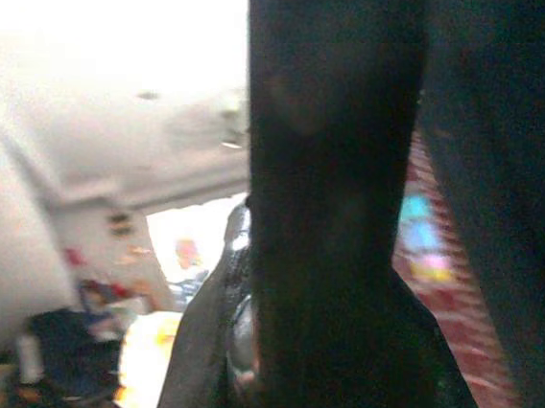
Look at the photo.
Input: I want to know how far the spot at 203,359 is from the camera. A rough figure will do.
Output: It's roughly 6 cm from the lens.
Input: depth of the spot at 231,303
A rough figure will do.
Output: That's 6 cm.
Input: What's the depth to the spot at 313,81? A rough figure will do.
Output: 6 cm from the camera.
Input: How far away from the viewer does the spot at 211,352 sit? A rough figure will do.
Output: The camera is 6 cm from the spot at 211,352.
Input: From this vantage point, how far off is the spot at 312,78? A rough figure will do.
Output: The spot at 312,78 sits about 6 cm away.
Input: Work out how far the spot at 180,348 is from the camera's viewpoint. A rough figure will do.
Output: That's 6 cm.
Input: What distance is the spot at 183,366 from the camera at? A rough figure will do.
Output: 6 cm.
